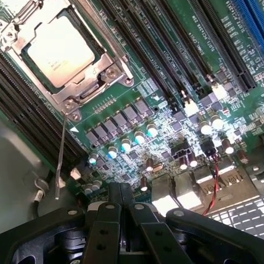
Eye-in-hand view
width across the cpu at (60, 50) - 0.04 metres.
